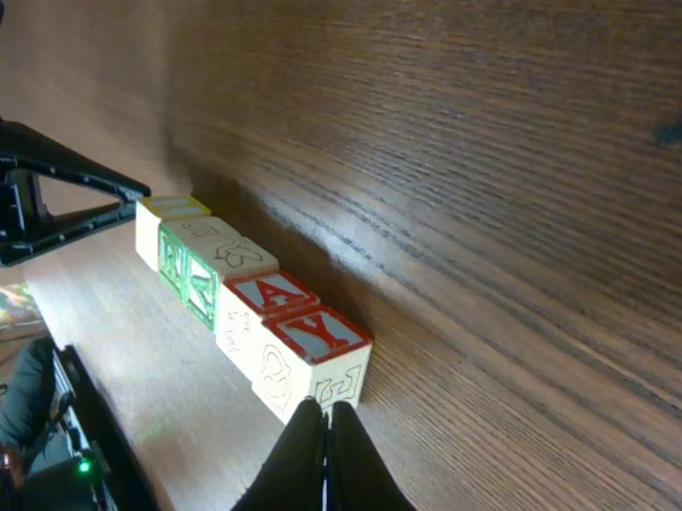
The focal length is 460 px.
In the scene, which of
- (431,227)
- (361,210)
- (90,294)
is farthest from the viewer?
(90,294)

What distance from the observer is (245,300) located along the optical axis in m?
0.17

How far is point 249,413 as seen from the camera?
9.64 inches

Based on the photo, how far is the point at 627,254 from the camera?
0.10 meters

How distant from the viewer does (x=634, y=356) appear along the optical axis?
0.346ft

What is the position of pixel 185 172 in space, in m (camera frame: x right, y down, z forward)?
(-0.089, -0.047, 0.259)

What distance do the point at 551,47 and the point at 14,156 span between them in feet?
0.75

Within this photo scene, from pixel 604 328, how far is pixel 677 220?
28 millimetres

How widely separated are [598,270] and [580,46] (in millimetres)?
51

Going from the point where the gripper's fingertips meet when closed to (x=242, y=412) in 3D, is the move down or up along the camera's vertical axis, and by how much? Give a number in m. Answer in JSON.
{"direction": "down", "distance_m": 0.051}

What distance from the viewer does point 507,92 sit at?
11.7 centimetres

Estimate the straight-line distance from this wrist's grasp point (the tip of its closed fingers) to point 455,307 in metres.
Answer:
0.06

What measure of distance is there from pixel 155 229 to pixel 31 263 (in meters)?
0.63

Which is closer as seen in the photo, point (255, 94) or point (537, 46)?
point (537, 46)

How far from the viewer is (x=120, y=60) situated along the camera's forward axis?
30.7cm

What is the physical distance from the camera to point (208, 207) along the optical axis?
0.24m

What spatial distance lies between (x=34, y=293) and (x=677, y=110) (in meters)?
0.86

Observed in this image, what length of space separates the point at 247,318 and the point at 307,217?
4.6cm

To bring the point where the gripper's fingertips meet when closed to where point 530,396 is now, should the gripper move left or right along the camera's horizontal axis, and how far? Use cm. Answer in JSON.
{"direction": "right", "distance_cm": 5.5}

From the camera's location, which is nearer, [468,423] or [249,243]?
[468,423]

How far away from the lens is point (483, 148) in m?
0.12

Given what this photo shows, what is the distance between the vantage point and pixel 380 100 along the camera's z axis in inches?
5.82

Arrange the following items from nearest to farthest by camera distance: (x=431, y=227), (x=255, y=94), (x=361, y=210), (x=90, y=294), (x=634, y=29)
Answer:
(x=634, y=29) < (x=431, y=227) < (x=361, y=210) < (x=255, y=94) < (x=90, y=294)

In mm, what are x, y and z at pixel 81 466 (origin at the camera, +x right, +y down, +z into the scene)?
(-250, 203, 431)

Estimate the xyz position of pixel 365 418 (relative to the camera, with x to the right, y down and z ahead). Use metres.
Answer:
(0.009, 0.062, 0.176)

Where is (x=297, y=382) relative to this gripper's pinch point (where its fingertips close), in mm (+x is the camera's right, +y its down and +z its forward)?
(-10, 7, 57)
